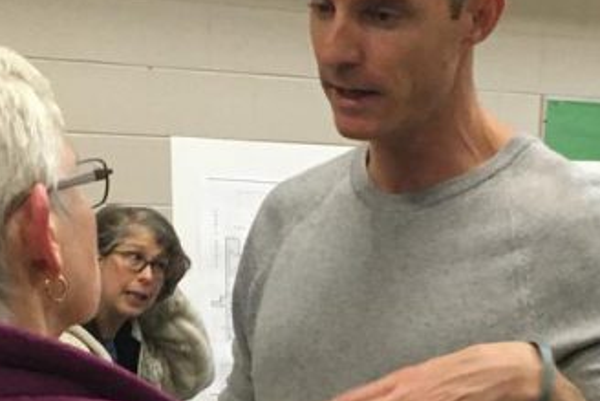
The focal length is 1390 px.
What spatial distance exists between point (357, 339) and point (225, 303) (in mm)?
2895

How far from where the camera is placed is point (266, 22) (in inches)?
174

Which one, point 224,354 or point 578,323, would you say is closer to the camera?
point 578,323

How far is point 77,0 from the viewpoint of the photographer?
13.3ft

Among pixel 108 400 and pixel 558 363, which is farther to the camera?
pixel 558 363

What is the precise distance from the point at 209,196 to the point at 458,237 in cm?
289

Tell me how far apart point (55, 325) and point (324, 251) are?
0.47m

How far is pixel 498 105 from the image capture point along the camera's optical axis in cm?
490

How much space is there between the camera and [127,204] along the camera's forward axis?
412cm

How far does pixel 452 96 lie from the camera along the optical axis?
4.72 feet

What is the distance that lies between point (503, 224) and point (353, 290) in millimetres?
179

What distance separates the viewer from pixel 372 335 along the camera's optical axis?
1430mm

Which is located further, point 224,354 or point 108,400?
point 224,354

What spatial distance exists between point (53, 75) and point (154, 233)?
590 millimetres

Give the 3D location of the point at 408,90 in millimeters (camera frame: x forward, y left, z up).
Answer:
(1397, -107, 108)

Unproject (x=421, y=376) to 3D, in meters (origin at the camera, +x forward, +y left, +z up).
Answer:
(1.09, -0.09, -0.14)

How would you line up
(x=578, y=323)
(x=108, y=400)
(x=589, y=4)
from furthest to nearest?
(x=589, y=4)
(x=578, y=323)
(x=108, y=400)

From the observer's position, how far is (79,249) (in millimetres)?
1106

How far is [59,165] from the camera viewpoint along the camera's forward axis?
1079 millimetres

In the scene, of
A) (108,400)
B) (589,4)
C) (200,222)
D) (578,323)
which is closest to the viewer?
(108,400)

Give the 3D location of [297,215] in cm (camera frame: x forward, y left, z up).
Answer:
(162, 0, -2)

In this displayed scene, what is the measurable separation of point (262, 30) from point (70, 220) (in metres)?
3.37

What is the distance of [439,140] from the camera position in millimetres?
1439
